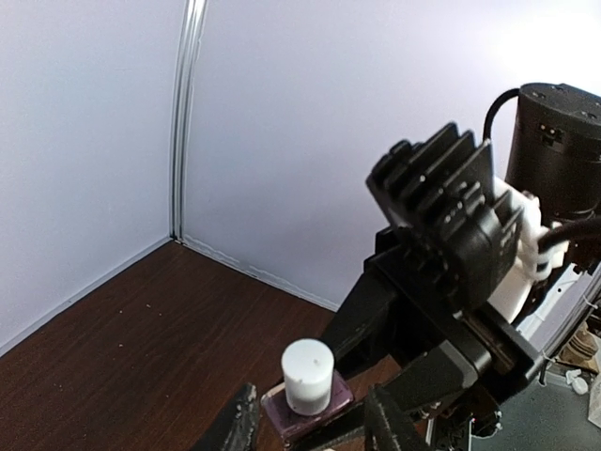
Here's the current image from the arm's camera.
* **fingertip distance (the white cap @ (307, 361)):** 1.6 cm
